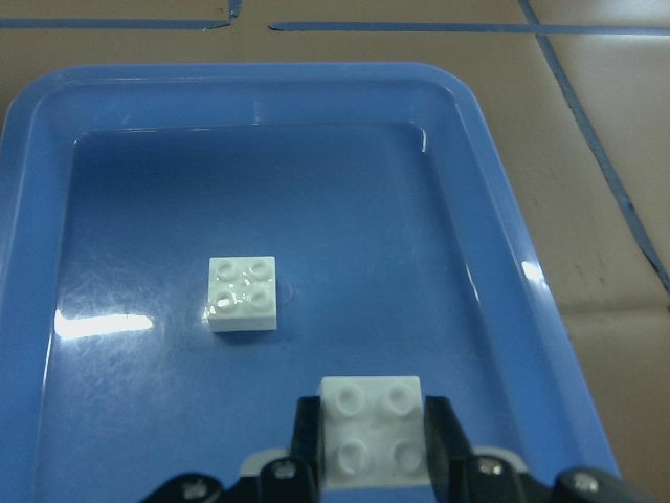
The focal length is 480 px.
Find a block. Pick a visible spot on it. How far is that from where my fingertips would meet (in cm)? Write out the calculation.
Where the fingertips would meet: at (373, 430), depth ≈ 16.0 cm
Block: at (243, 285), depth ≈ 23.3 cm
Forward = object depth - fingertip depth = 23.3 - 16.0 = 7.3 cm
Right of the fingertips ≈ -5.8 cm
Down from the fingertips ≈ -4.2 cm
Total distance = √(forward² + right² + down²) = √(7.3² + (-5.8)² + (-4.2)²) = 10.2 cm
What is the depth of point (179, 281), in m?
0.25
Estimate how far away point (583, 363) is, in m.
0.26
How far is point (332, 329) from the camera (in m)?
0.25
